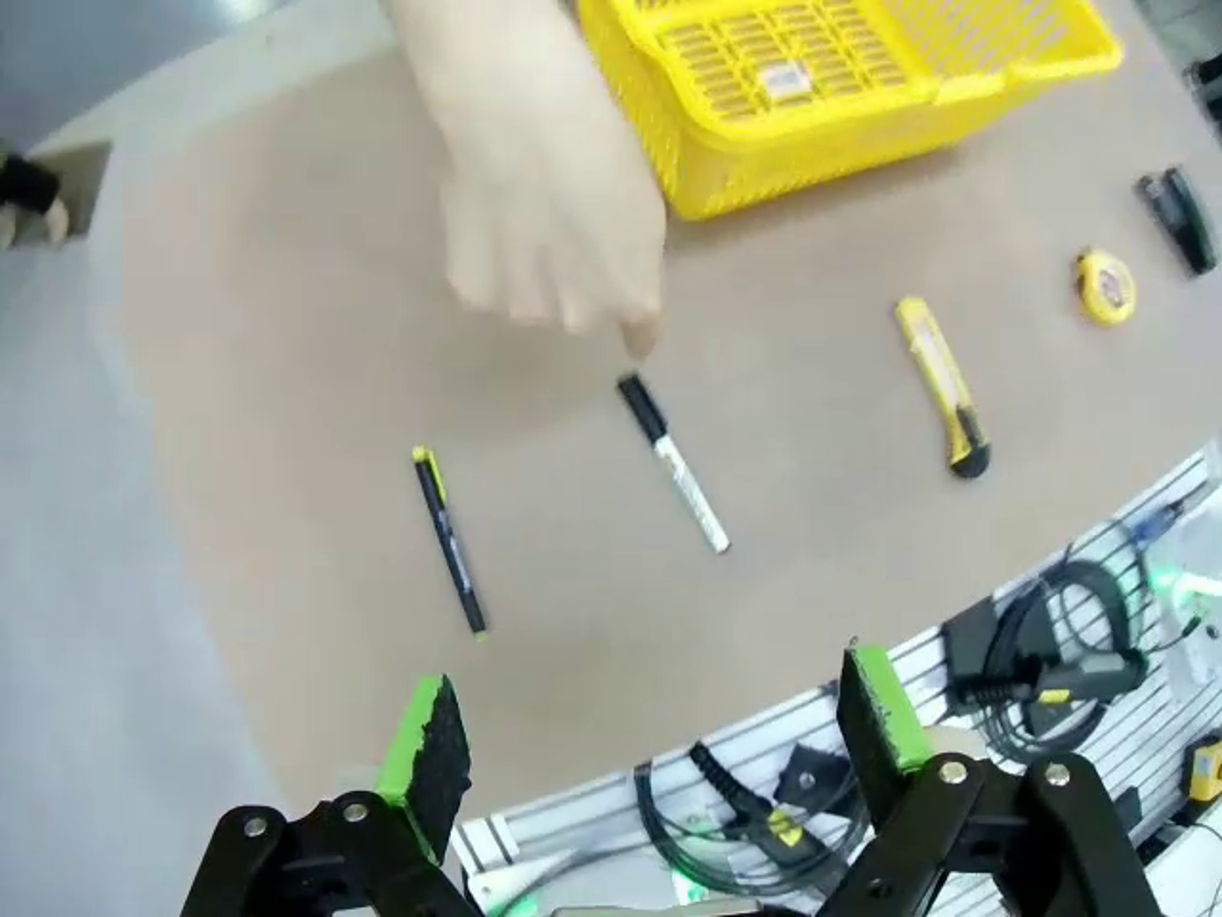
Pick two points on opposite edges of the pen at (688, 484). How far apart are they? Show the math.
Actual size ≈ 13.4 cm
Edge pixels: (626, 377), (726, 549)
Apparent size = √((726 - 626)² + (549 - 377)²) = 199 px
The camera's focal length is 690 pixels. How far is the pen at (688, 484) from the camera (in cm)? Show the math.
Depth = focal length × actual size / apparent size = 690 × 13.4 / 199 = 46.5 cm
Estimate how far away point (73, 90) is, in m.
1.331
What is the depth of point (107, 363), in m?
1.282
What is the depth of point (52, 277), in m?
1.284
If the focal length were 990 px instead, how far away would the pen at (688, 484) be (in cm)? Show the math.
Depth = focal length × actual size / apparent size = 990 × 13.4 / 199 = 66.7 cm
